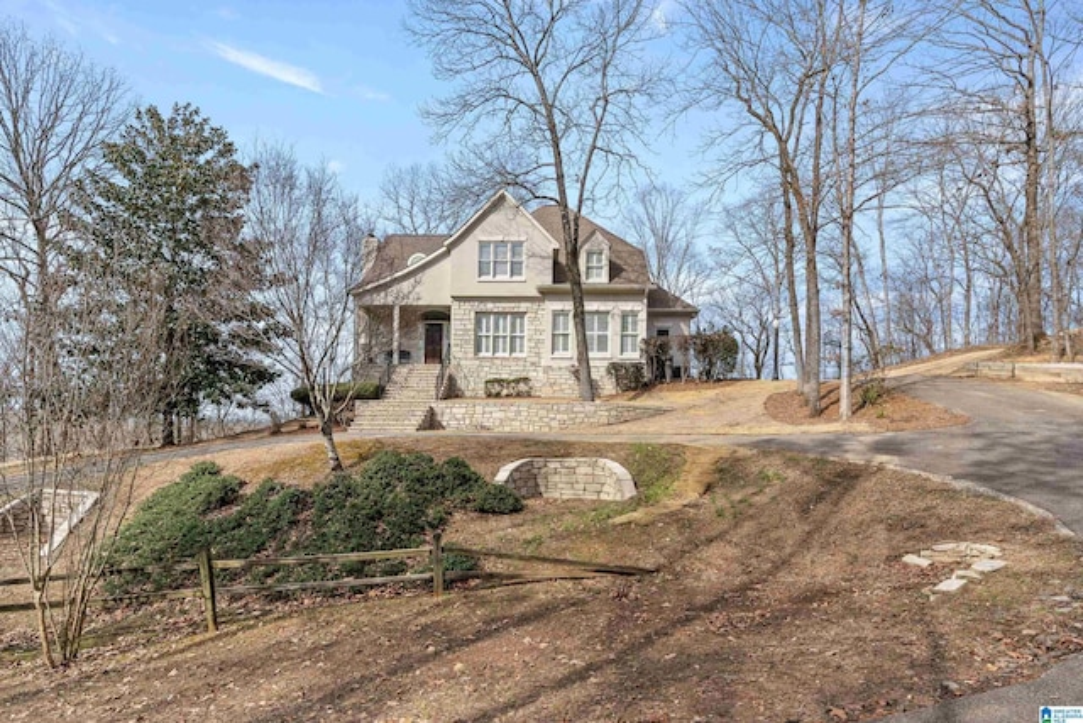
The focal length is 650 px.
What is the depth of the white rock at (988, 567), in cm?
605.5
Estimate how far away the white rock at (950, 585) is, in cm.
566.0
